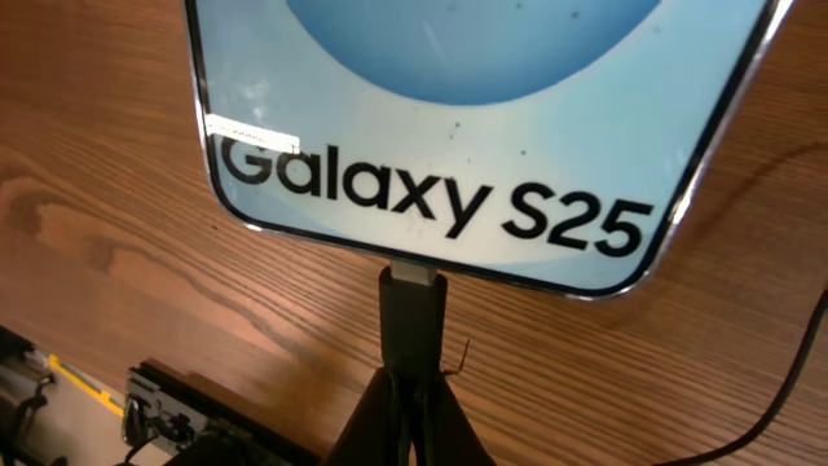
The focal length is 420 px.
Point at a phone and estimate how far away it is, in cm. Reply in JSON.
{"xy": [470, 136], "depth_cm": 5.7}
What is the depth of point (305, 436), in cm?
41.3
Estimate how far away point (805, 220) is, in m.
0.260
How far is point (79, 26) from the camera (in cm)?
43.5
